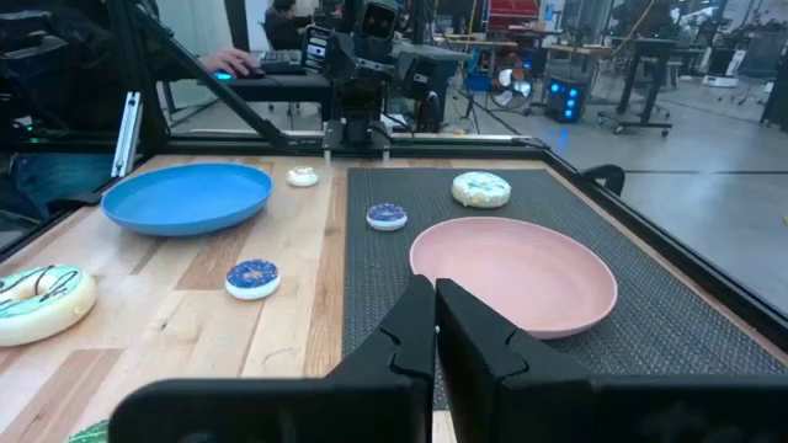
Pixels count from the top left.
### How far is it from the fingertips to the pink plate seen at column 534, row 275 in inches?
13.1 inches.

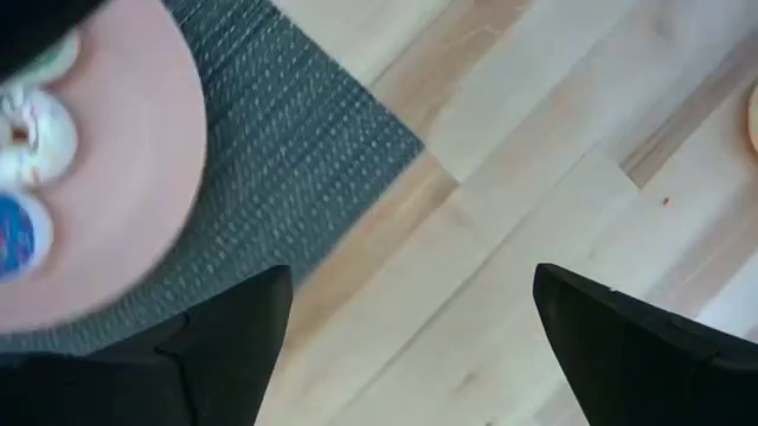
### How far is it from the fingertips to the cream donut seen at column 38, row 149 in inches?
7.8 inches.

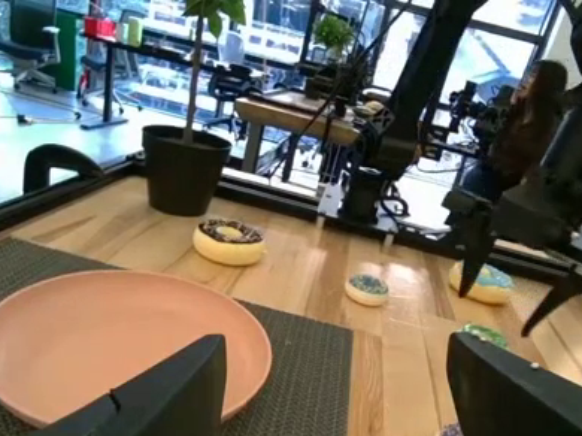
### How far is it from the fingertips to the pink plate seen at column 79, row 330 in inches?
12.1 inches.

